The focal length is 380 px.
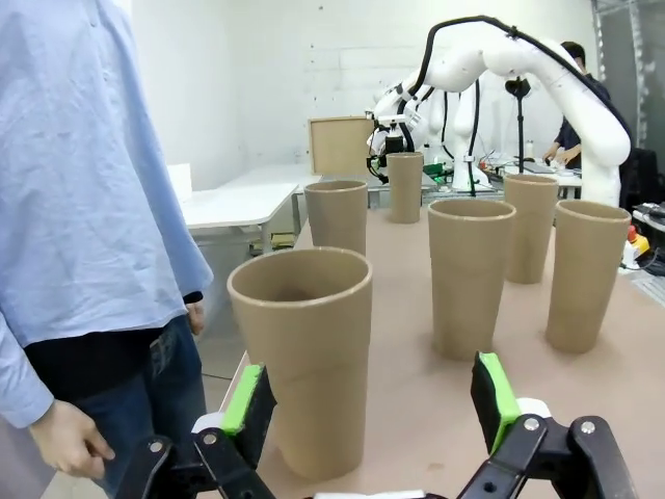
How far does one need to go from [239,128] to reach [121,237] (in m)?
3.243

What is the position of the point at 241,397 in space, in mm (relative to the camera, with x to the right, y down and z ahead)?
(-29, 45, 111)

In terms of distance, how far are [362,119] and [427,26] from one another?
1.794 meters

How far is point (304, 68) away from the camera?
330.2 centimetres

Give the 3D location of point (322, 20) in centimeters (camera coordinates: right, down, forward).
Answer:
(-10.0, -226.3, 311.3)

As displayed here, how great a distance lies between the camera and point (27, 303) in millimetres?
317

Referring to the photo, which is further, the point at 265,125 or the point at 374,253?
the point at 265,125

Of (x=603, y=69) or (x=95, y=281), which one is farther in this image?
(x=603, y=69)

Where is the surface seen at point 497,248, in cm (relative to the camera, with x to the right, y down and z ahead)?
(14.8, -0.7, 31.6)

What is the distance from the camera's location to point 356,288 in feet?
0.637

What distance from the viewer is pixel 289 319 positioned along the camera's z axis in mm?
183

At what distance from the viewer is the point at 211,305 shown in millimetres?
2343

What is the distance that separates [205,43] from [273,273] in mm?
2917

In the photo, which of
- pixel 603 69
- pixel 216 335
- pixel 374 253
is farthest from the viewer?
pixel 603 69

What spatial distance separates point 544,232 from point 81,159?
2.039 feet

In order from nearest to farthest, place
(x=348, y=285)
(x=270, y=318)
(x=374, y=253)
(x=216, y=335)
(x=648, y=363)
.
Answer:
(x=270, y=318)
(x=348, y=285)
(x=648, y=363)
(x=374, y=253)
(x=216, y=335)

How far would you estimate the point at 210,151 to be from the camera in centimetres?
264.0

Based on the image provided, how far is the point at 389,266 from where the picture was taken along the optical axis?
62.7 cm

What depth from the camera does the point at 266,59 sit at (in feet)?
10.631

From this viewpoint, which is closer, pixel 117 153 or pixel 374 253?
pixel 117 153

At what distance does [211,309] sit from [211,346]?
0.366m

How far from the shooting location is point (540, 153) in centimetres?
326.0

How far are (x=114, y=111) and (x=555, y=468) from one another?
0.531 meters
